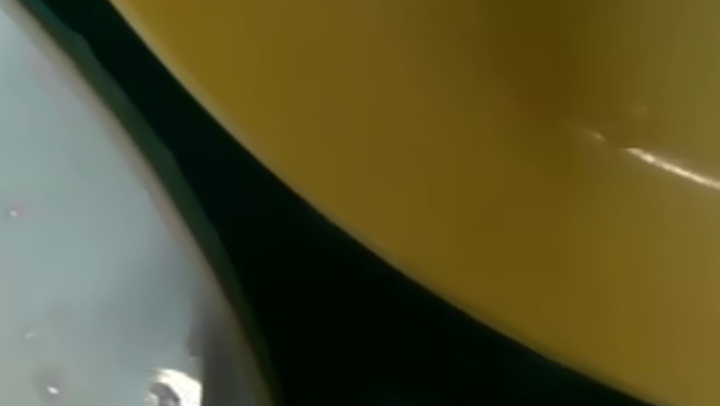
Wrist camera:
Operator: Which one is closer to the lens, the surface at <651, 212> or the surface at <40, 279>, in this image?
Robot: The surface at <651, 212>
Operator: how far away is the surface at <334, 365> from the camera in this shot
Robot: 0.098 m
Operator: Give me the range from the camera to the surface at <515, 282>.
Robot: 0.071 m
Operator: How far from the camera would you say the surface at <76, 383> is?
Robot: 0.102 m
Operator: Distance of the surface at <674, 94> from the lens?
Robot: 0.078 m
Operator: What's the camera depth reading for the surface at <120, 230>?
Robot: 0.094 m
